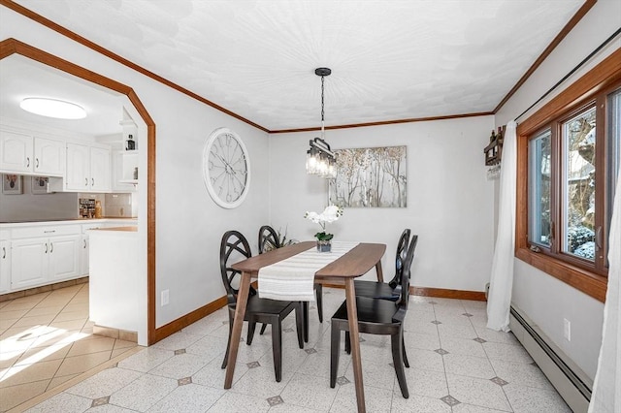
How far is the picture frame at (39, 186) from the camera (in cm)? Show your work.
Opposite edges: (40, 176), (40, 194)
Actual size: about 27.1 cm
Size in pixels = 194 - 176 = 18 px
Focal length: about 320 px
Distance = focal length * actual size / size in pixels = 320 * 27.1 / 18 = 481.8 cm
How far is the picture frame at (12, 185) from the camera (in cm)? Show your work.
Opposite edges: (12, 174), (12, 194)
Actual size: about 29.0 cm
Size in pixels = 194 - 174 = 20 px
Distance = focal length * actual size / size in pixels = 320 * 29.0 / 20 = 464.0 cm
